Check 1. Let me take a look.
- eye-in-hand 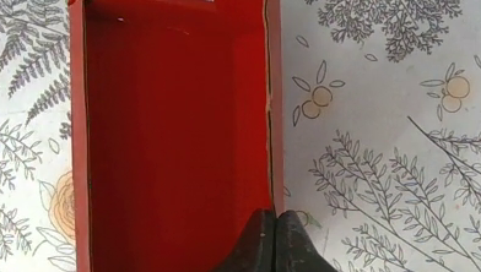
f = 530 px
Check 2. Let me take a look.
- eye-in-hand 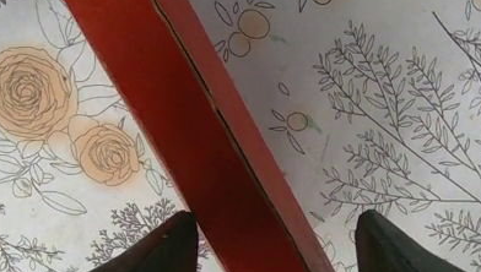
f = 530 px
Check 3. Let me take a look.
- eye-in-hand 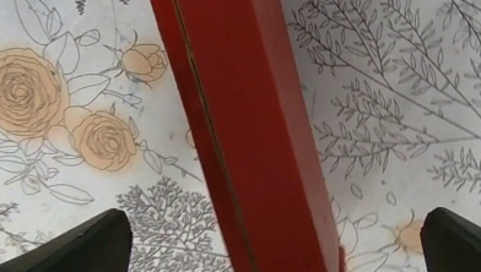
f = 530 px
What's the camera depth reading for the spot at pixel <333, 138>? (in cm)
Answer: It's 22.4cm away.
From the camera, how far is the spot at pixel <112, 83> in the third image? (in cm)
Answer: Around 23.1cm.
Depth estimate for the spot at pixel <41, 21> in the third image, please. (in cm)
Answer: Approximately 22.9cm.
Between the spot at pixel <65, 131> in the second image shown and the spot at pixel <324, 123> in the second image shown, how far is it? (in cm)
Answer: 10.9cm or so.
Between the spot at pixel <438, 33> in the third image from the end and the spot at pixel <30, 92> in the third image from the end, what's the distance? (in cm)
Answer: The distance is about 20.9cm.
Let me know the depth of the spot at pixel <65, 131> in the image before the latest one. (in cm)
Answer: Roughly 23.0cm from the viewpoint.
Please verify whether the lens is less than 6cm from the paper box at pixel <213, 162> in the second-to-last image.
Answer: No
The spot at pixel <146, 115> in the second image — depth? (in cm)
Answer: Roughly 13.9cm.
